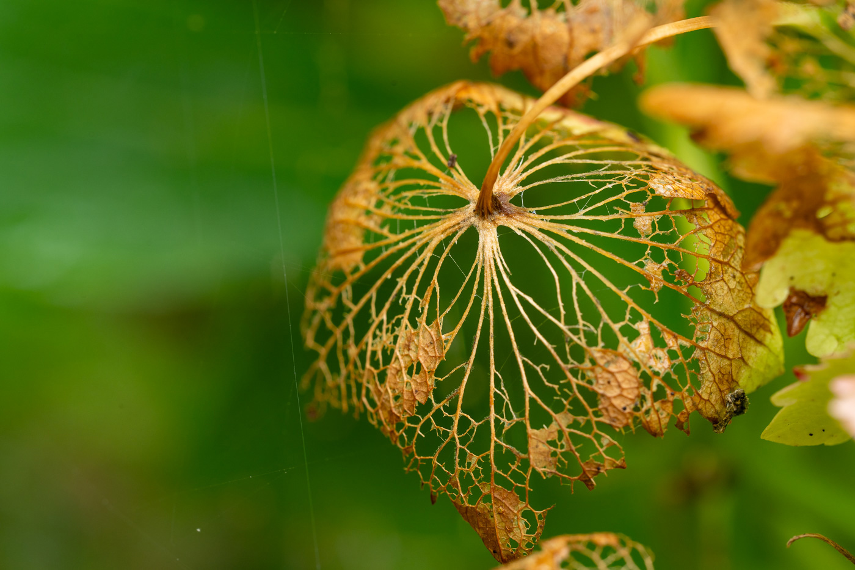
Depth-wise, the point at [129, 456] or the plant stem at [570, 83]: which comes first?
plant stem at [570, 83]
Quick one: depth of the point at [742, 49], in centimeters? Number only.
2.5
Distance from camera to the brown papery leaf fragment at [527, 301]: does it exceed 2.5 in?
No.
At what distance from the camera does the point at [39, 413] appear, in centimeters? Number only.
5.4
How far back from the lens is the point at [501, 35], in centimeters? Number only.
4.3
